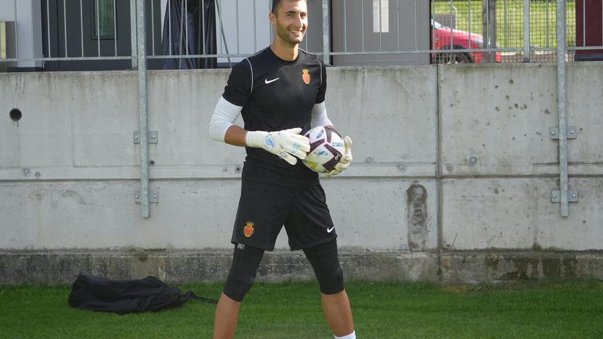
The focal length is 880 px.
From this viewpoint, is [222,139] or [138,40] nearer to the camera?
[222,139]

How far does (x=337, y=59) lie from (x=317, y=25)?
0.59 metres

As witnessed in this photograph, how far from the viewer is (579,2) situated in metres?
9.90

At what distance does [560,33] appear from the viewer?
7.80m

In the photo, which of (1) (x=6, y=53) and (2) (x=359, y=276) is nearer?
(2) (x=359, y=276)

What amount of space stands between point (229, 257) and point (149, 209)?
88 cm

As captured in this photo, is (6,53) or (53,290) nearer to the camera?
(53,290)

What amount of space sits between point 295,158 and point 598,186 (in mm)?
4087

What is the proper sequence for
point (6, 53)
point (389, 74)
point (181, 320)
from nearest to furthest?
point (181, 320)
point (389, 74)
point (6, 53)

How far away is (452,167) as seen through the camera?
7907 millimetres

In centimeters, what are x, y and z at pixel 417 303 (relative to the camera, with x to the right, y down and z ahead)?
(95, 110, 720)

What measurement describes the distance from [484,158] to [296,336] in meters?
2.66

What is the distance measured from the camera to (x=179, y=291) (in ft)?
23.9

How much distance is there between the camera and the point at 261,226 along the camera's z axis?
16.0 ft

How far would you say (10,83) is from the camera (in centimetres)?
837

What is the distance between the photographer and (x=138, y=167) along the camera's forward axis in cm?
826

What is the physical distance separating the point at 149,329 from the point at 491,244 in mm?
3189

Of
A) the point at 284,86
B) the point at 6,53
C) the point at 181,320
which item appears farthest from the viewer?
the point at 6,53

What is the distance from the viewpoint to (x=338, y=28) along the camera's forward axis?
1201cm

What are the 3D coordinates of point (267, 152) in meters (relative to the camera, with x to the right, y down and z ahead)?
(-0.19, -0.10, 4.93)

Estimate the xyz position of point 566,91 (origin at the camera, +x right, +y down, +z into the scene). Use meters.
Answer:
(2.34, -0.69, 7.79)

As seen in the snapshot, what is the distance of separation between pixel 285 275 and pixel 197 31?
2.83 m

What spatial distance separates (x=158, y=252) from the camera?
823 cm
